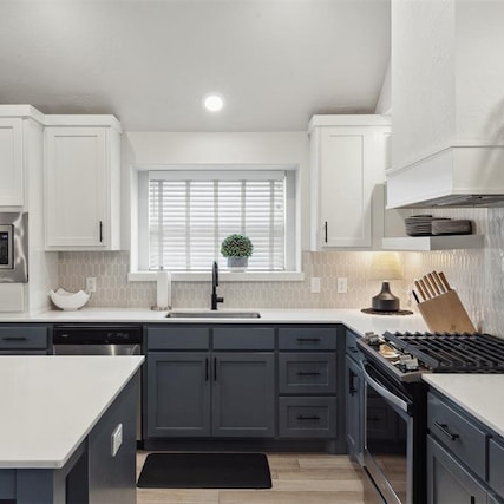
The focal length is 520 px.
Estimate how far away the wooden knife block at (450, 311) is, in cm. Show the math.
Endpoints: (450, 290), (471, 333)
True size ~ 26.6 cm
Apparent size = sqrt((471 - 450)**2 + (333 - 290)**2) = 48 px
Depth = focal length * true size / apparent size = 520 * 26.6 / 48 = 288.2 cm
